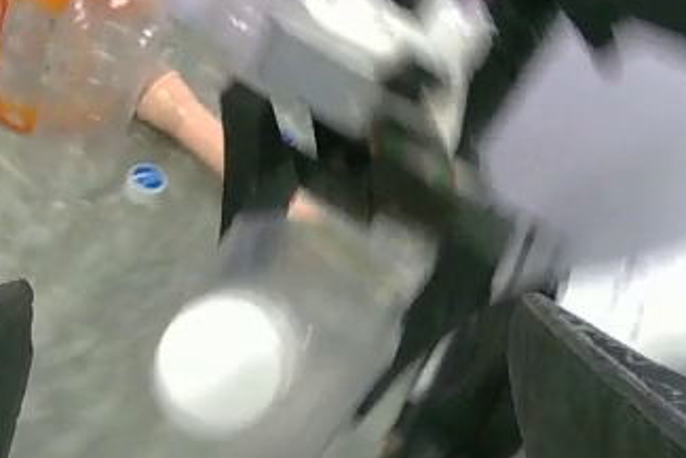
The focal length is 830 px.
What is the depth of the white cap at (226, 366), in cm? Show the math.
True size ≈ 3.7 cm
Edge pixels: (169, 324), (272, 401)
Size in pixels = √((272 − 169)² + (401 − 324)²) = 129 px
Distance = focal length × true size ÷ size in pixels = 830 × 3.7 ÷ 129 = 23.8 cm
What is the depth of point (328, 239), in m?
0.326
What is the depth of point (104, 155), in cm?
60.6
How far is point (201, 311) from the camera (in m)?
0.240
